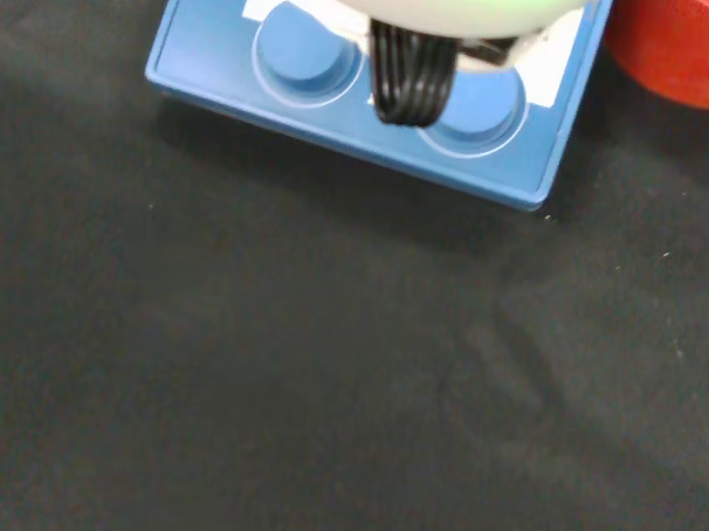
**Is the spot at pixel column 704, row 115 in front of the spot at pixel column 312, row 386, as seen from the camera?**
no

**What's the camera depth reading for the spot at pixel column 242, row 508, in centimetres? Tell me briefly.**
23.0cm.

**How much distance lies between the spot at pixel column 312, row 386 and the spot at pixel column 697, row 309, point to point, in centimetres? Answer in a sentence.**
It's about 14.4cm.

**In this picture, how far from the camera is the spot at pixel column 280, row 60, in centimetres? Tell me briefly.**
26.0cm.

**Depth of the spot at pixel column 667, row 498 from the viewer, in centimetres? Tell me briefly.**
23.7cm or so.

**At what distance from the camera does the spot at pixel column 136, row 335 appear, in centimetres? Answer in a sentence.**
It's 25.4cm away.

